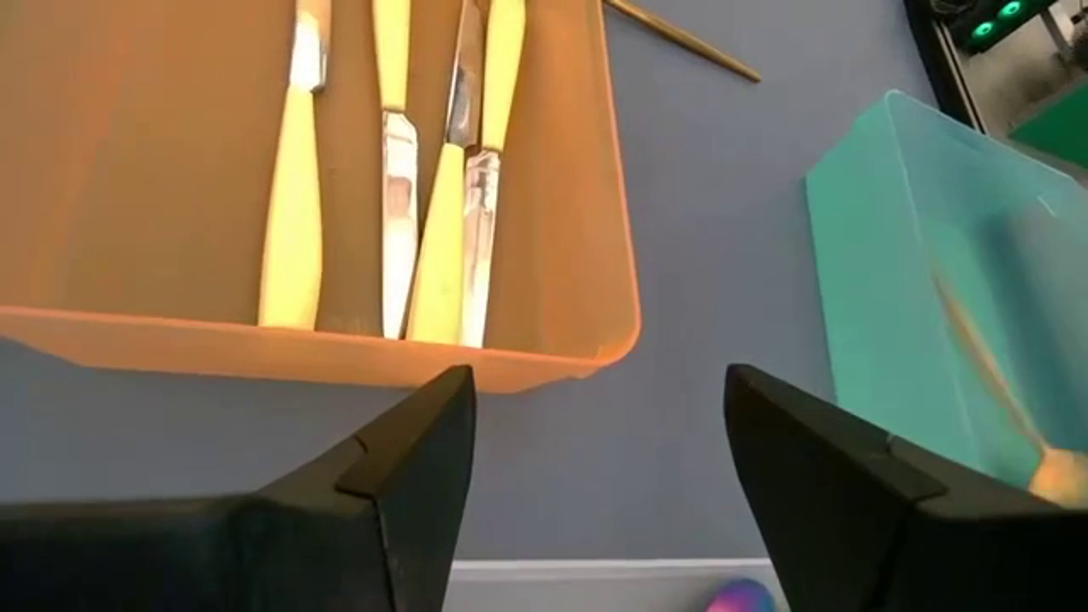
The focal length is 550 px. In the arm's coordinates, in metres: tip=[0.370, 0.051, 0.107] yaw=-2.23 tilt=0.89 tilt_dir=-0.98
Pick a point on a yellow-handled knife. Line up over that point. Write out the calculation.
Yellow-handled knife: pixel (293, 232)
Spot straight below the gripper: (462, 488)
Gap right in the picture ≈ -0.074 m
Gap up in the picture ≈ 0.083 m
Picture right, in the arm's axes = (cos(yaw), sin(yaw)) = (cos(-2.23), sin(-2.23)) = (-0.612, -0.790)
Picture up, in the arm's axes = (-sin(yaw), cos(yaw)) = (0.790, -0.612)
Move = gap right × picture right + gap up × picture up = -0.074 × (-0.612, -0.790) + 0.083 × (0.790, -0.612) = (0.111, 0.008) m
Target = tip + move = (0.370, 0.051) + (0.111, 0.008) = (0.481, 0.059) m
Distance to move = √(0.111² + 0.008²) = 0.111 m
Already lined up (within 0.02 m)? 0.111 ≥ 0.02, so no
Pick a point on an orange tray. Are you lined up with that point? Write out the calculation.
Orange tray: pixel (145, 82)
Spot straight below the gripper: (462, 488)
Gap right in the picture ≈ -0.140 m
Gap up in the picture ≈ 0.142 m
Picture right, in the arm's axes = (cos(yaw), sin(yaw)) = (cos(-2.23), sin(-2.23)) = (-0.612, -0.790)
Picture up, in the arm's axes = (-sin(yaw), cos(yaw)) = (0.790, -0.612)
Move = gap right × picture right + gap up × picture up = -0.140 × (-0.612, -0.790) + 0.142 × (0.790, -0.612) = (0.198, 0.024) m
Target = tip + move = (0.370, 0.051) + (0.198, 0.024) = (0.568, 0.075) m
Distance to move = √(0.198² + 0.024²) = 0.199 m
Lined up (within 0.02 m)? 0.199 ≥ 0.02, so no
